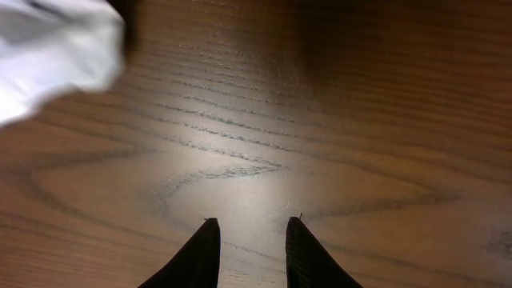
Give the horizontal offset in the image from the fingertips to the white cloth at [61, 34].
Answer:
10.5cm left
How deep is the white cloth at [61, 34] relative to the fingertips, in the gripper's pointing direction?
Answer:
approx. 7.8cm
To get the white cloth at [61, 34] straight ahead of the gripper, up or down in its camera view?
Answer:
up
